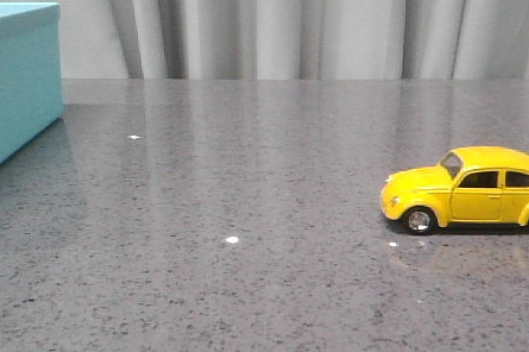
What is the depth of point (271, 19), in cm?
72.4
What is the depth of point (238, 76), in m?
0.847
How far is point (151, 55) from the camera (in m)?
0.749
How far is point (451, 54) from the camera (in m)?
0.743
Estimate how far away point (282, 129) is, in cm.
77.6
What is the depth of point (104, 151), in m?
0.781
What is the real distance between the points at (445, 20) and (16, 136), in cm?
52.4
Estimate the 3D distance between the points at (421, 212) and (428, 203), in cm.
0.7
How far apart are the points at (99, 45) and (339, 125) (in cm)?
32.6
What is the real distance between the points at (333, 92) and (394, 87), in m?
0.083
